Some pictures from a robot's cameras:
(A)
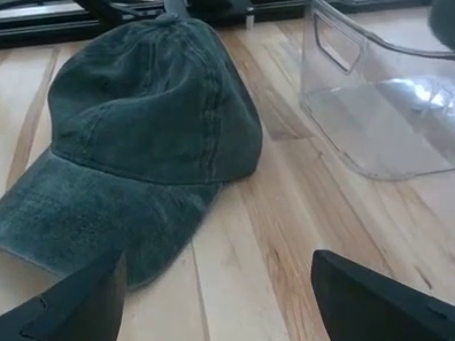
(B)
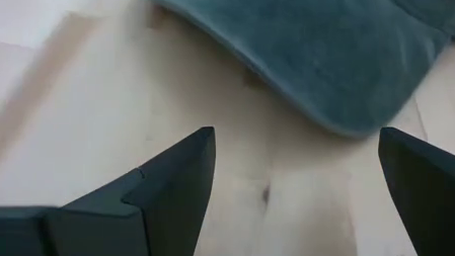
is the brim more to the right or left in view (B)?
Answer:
Right.
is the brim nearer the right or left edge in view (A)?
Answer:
Left.
